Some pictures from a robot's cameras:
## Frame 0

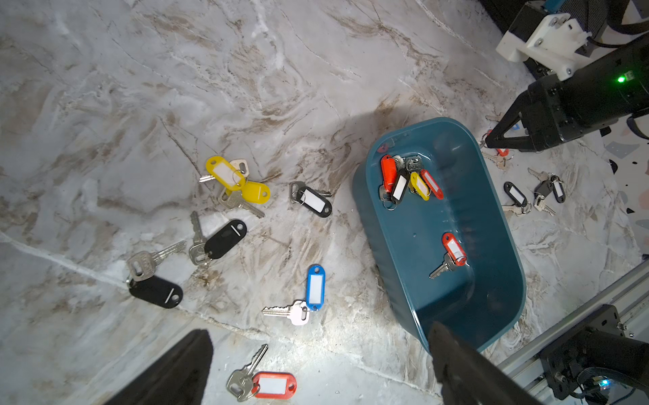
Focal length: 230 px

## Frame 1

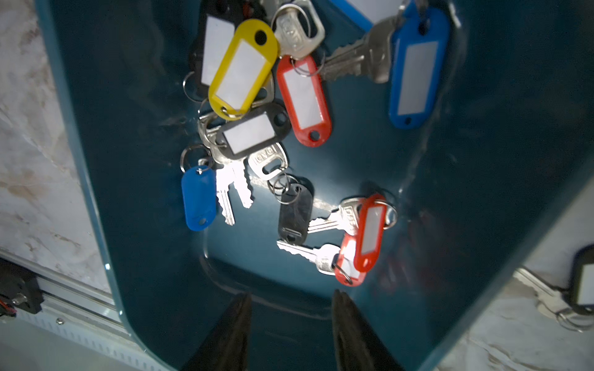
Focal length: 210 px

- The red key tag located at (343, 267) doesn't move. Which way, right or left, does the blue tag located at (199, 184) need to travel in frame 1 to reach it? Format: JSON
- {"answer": "right"}
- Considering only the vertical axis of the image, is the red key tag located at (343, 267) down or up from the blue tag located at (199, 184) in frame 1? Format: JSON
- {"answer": "down"}
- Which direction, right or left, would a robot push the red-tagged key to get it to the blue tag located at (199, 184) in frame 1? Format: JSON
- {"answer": "left"}
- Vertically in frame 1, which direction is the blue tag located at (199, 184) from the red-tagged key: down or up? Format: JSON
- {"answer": "down"}
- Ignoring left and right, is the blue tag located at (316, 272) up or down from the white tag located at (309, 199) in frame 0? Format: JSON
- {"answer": "down"}
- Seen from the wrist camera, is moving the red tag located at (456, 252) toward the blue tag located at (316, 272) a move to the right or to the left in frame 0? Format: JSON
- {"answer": "left"}
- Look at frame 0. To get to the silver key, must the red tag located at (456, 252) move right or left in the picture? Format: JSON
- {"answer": "left"}
